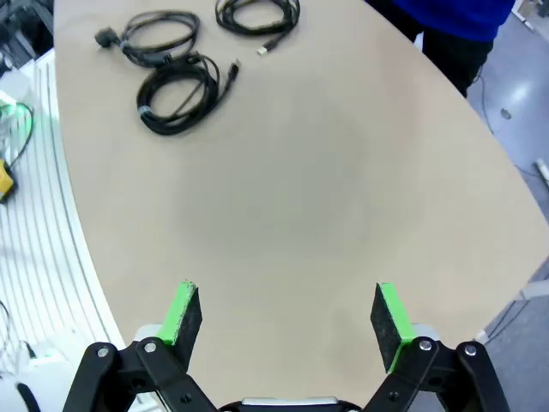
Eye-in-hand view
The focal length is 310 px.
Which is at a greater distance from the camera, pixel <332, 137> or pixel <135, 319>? Pixel <332, 137>
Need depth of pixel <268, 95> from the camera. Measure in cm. 41.5cm
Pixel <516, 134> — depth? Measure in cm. 140.0cm
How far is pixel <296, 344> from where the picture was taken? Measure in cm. 32.1cm
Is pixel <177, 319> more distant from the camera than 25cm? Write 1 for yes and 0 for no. 0
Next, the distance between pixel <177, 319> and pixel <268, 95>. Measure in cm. 37.3cm
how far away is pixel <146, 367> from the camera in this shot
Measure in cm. 8.0cm
